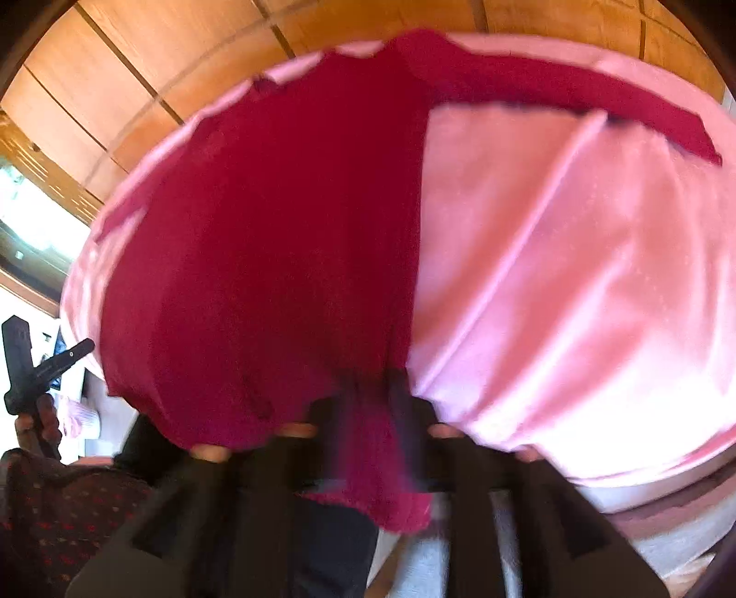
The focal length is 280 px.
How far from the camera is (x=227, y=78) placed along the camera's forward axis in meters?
0.458
